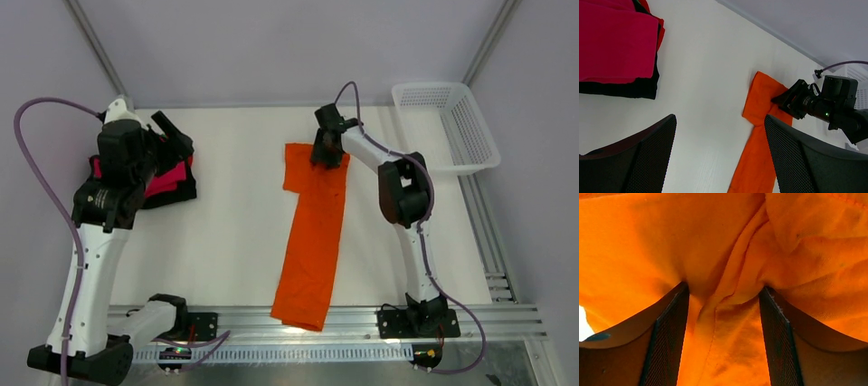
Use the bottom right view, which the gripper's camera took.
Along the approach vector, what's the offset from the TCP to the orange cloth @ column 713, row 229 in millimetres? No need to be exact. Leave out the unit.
10
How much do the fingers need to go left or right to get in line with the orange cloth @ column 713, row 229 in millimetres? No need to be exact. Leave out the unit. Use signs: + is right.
-4
